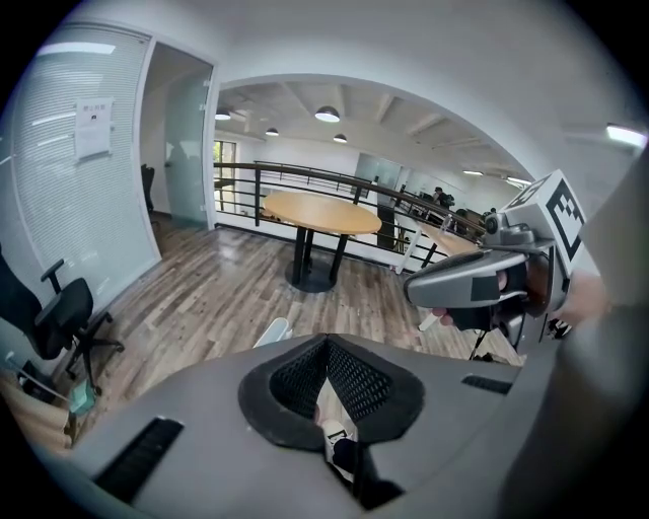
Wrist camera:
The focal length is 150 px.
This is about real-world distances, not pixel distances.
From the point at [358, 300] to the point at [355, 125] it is 7.062m.
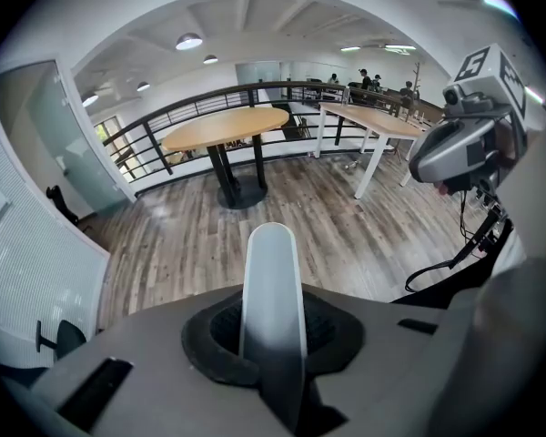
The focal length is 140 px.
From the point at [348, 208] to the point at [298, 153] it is 1.079m.
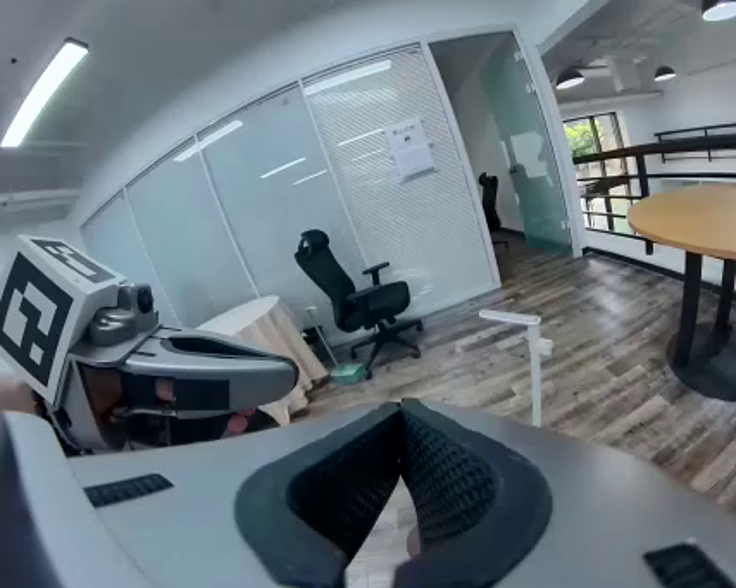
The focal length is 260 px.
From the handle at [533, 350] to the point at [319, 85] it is 2.424m.
